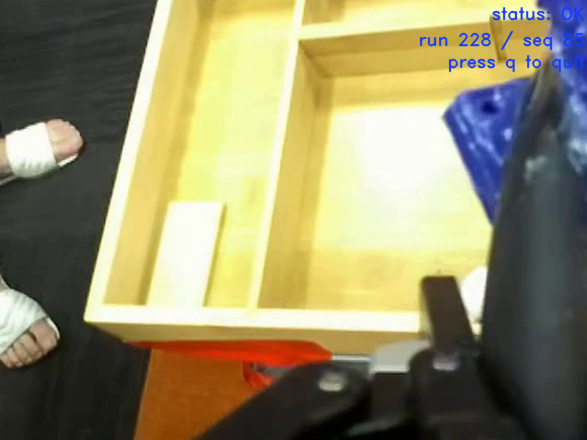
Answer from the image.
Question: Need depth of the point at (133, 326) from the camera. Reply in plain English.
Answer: The depth is 0.36 m.

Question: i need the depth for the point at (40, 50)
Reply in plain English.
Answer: 1.48 m from the camera.

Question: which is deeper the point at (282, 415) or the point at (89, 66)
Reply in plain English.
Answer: The point at (89, 66), by depth.

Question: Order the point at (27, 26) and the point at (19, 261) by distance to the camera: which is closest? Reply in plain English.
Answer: It looks like the point at (19, 261) is nearer.

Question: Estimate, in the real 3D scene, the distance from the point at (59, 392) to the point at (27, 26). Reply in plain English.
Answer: Close to 0.74 m.

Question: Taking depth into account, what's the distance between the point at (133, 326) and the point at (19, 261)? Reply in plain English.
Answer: Close to 0.99 m.

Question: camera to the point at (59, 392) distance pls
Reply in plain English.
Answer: 1.12 m from the camera.

